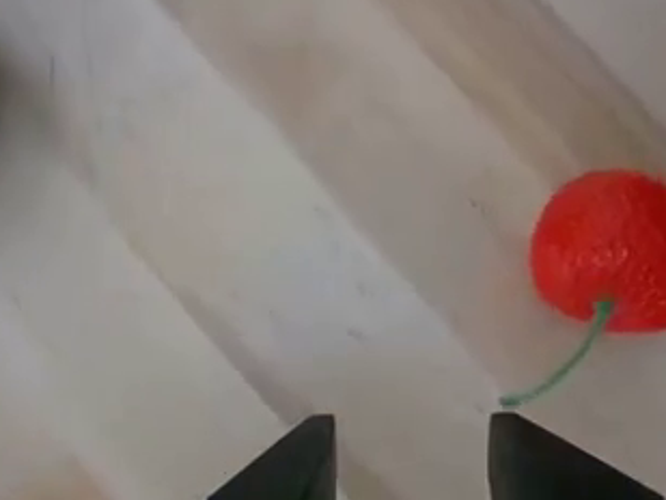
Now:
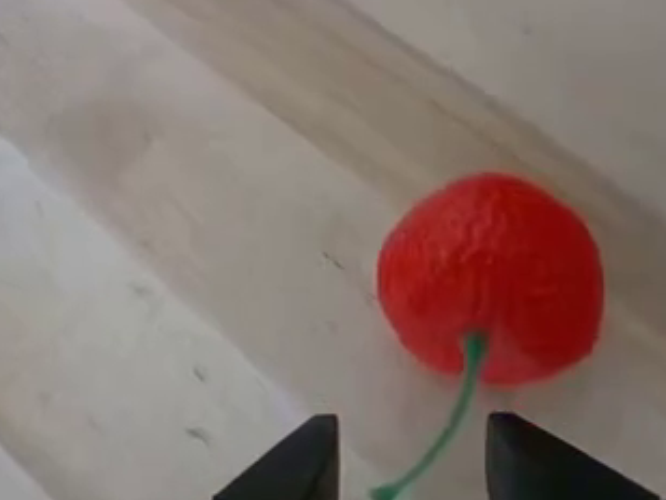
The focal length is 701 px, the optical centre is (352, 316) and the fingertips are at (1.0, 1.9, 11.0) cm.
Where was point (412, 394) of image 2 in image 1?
[535, 327]
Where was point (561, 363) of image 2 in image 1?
out of view
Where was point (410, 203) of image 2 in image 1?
[556, 177]
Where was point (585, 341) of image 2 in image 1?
out of view
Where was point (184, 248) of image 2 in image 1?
[357, 178]
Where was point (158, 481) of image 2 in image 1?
[321, 367]
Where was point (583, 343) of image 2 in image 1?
out of view
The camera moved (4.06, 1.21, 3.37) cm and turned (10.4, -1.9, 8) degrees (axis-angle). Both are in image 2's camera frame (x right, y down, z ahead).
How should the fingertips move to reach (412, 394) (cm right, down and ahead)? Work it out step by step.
In image 1: (535, 327)
Lens distortion: small
With the camera's turn undone = (535, 327) rotated by (-10.4, 1.9, -8) degrees = (572, 428)
Parallax in x = 572 - 412 = 160 px
Pixels from centre = 572 - 352 = 220 px
Depth = (focal length * move right - pixels from centre * move ahead) / parallax = (701 * 4.06 - 220 * 3.37) / 160 = (2846.06 - 741.4) / 160 = 2104.66 / 160 = 13.2 cm
Right of the camera = (x - centre x) * depth / focal length = (412 - 352) * 13.2 / 701 = 1.1 cm
Down from the camera = (y - centre y) * depth / focal length = (394 - 316) * 13.2 / 701 = 1.5 cm
From the fingertips = (right, down, depth) - fingertips = (1.1, 1.5, 13.2) - (1.0, 1.9, 11.0) = (0.1, -0.4, 2.2) cm
Would the fingertips close on that exact spot? no
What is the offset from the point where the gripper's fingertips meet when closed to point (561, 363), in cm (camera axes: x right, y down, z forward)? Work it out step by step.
In image 1: out of view, so can't triangulate
Estimated depth: about 11.8 cm
Right of the camera = (x - centre x) * depth / focal length = (561 - 352) * 11.8 / 701 = 3.5 cm
Down from the camera = (y - centre y) * depth / focal length = (363 - 316) * 11.8 / 701 = 0.8 cm
From the fingertips = (right, down, depth) - fingertips = (3.5, 0.8, 11.8) - (1.0, 1.9, 11.0) = (2.5, -1.1, 0.8) cm
Would the fingertips close on that exact spot? maybe
